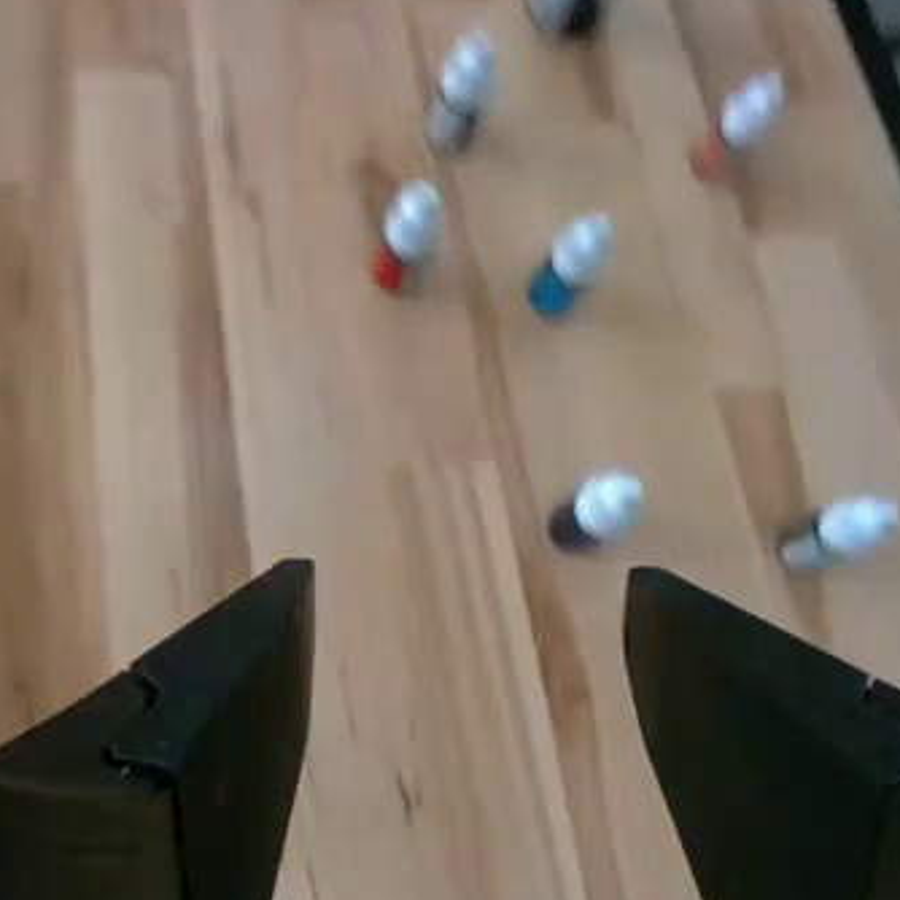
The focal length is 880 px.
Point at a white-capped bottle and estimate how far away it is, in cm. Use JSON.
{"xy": [852, 526], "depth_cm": 28.4}
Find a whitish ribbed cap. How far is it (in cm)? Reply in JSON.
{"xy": [416, 208], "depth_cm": 28.0}
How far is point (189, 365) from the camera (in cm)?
28.8
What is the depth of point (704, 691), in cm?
8.5
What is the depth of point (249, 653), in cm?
7.7
